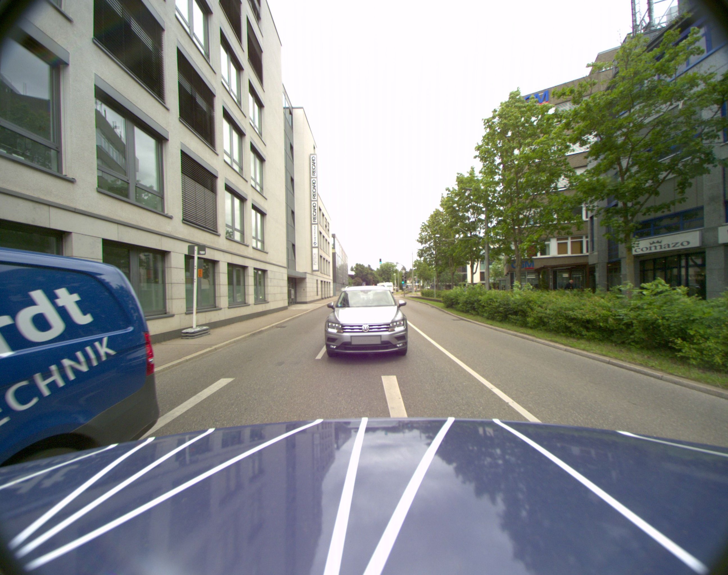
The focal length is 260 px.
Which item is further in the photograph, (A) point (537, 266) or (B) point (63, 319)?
(A) point (537, 266)

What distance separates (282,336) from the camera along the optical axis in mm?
9686

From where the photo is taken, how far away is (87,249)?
566cm

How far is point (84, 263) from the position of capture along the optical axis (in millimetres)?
5582

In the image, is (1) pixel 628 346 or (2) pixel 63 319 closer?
(2) pixel 63 319

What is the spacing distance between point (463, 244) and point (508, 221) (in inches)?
203

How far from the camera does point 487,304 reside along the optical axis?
1124cm

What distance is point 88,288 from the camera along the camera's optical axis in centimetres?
194

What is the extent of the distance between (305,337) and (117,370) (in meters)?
7.25

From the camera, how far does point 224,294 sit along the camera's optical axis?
11.0 m

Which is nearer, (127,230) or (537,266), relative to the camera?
(127,230)

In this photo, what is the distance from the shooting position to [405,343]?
210 inches

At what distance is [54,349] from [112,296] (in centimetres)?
64

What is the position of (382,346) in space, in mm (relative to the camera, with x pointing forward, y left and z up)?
(5029, -345, -1112)

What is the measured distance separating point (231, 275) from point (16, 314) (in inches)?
452

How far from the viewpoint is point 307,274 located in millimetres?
27077

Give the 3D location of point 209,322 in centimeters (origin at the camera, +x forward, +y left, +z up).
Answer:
(990, 605, -125)

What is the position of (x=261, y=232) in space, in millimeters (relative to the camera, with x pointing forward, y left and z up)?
(16044, 6494, 3596)

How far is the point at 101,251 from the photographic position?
6147 mm

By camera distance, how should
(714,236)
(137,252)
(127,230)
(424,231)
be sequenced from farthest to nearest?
1. (424,231)
2. (714,236)
3. (137,252)
4. (127,230)

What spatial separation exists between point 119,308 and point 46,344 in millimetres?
604

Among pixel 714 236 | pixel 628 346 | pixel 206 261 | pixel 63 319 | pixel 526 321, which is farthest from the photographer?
pixel 714 236

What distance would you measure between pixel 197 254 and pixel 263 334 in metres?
3.69
